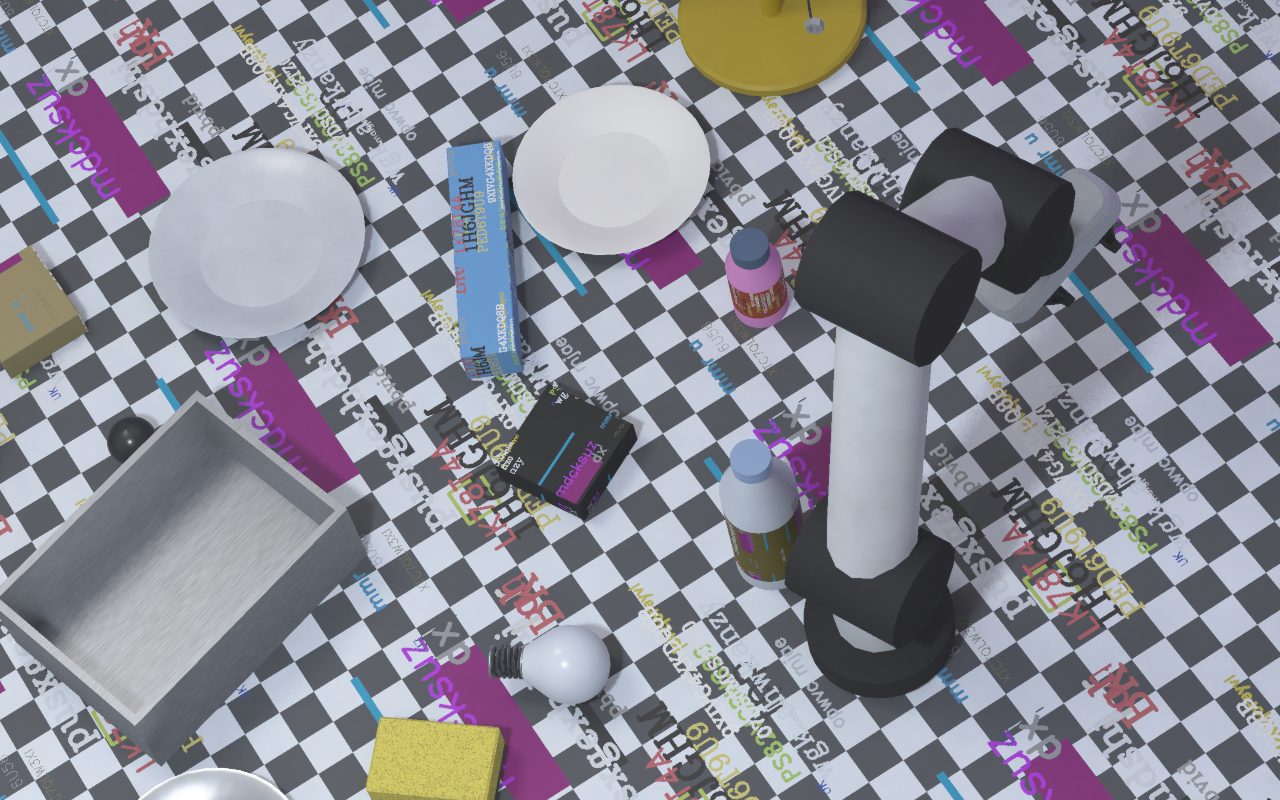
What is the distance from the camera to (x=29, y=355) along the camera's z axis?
291.3 cm

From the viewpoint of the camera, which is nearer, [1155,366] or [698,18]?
[1155,366]

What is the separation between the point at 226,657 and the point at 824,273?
63.6 cm

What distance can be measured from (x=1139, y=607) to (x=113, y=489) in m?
0.783

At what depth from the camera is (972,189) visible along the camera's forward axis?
8.017 ft

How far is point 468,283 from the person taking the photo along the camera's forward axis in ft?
9.402

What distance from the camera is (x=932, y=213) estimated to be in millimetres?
2395

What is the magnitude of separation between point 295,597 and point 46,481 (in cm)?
25.6

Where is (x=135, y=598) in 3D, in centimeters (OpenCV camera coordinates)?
(-39.1, 15.4, 281.0)

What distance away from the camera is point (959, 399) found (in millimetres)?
2800

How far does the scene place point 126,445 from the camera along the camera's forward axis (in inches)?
111.74

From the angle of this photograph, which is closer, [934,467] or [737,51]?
[934,467]

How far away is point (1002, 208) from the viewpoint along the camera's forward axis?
245.0 centimetres

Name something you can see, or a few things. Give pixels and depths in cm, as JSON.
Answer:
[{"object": "box", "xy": [484, 260], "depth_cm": 287.4}]

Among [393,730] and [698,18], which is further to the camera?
[698,18]

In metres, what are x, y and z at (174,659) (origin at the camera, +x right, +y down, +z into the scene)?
(-0.357, 0.199, 2.780)

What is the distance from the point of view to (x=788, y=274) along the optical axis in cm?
287.3

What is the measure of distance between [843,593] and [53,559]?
0.621 metres
